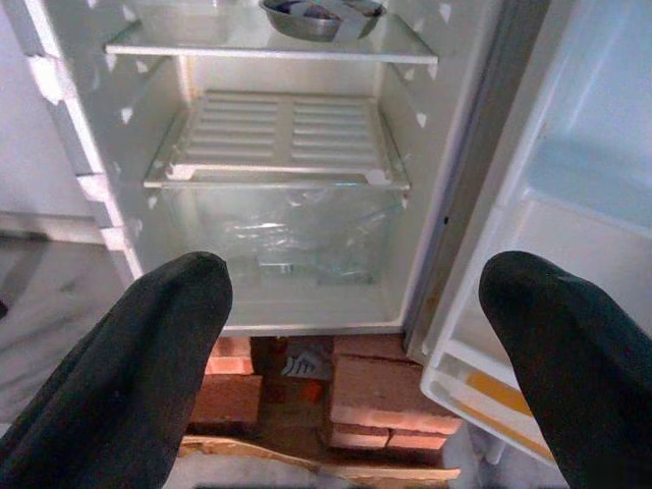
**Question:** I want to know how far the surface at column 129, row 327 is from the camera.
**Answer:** around 66 mm

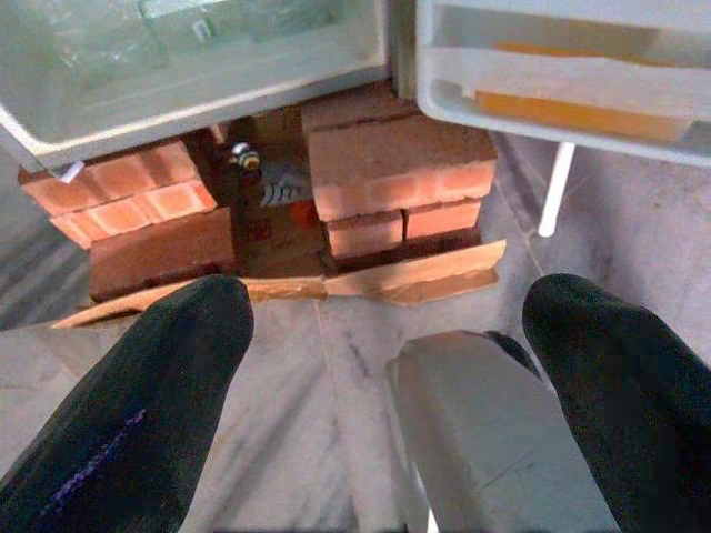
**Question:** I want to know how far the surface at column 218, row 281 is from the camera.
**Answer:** around 91 mm

